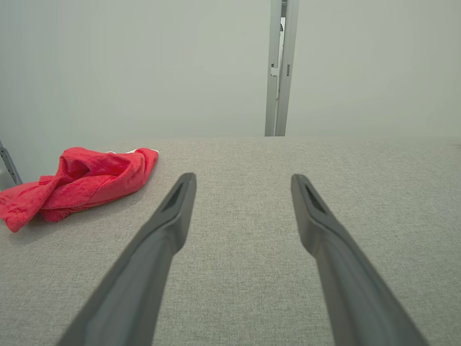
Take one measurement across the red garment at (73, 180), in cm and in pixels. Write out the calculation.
True size ≈ 7.4 cm
Edges: (63, 153), (85, 209)
Size in pixels = sqrt((85 - 63)^2 + (209 - 153)^2) = 60 px
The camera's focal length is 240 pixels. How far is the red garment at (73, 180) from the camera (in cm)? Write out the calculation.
Distance = focal length * true size / size in pixels = 240 * 7.4 / 60 = 29.6 cm
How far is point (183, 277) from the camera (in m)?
0.237
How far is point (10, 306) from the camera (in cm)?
21.0
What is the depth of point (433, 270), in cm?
24.1
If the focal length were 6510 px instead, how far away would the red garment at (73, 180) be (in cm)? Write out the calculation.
Distance = focal length * true size / size in pixels = 6510 * 7.4 / 60 = 802.9 cm
